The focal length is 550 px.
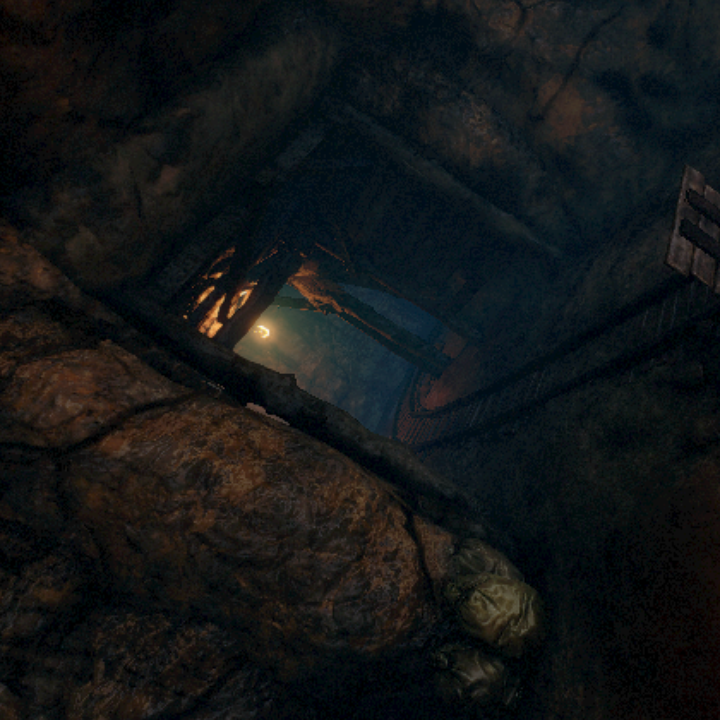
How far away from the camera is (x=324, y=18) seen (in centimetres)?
702

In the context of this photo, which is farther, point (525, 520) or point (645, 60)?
point (645, 60)

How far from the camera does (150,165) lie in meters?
5.41

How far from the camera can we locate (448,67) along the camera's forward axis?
304 inches

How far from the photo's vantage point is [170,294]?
5.94 metres

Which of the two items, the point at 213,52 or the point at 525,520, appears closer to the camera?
the point at 525,520

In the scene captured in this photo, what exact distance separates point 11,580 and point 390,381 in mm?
13198

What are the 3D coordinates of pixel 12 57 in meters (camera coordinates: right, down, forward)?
(-2.06, -1.82, 3.38)

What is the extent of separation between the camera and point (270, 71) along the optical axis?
6.40 metres

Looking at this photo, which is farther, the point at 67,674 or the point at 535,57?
the point at 535,57

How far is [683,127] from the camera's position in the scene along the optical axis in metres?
6.21

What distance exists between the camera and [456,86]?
7.70 metres

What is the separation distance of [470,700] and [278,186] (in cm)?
584

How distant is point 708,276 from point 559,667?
2.82m

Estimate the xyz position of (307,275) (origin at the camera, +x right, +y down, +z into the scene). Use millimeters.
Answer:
(-978, -1688, 10747)

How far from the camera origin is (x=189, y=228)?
6444mm

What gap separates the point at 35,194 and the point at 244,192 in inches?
102

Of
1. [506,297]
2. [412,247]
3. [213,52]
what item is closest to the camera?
[213,52]

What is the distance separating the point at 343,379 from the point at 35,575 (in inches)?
475

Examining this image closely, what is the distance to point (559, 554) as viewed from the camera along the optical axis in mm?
4253

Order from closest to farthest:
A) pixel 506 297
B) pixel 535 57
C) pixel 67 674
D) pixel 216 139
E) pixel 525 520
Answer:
pixel 67 674, pixel 525 520, pixel 216 139, pixel 535 57, pixel 506 297

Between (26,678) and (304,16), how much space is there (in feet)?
23.6

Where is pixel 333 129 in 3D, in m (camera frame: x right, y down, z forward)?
(-0.37, -3.39, 7.86)
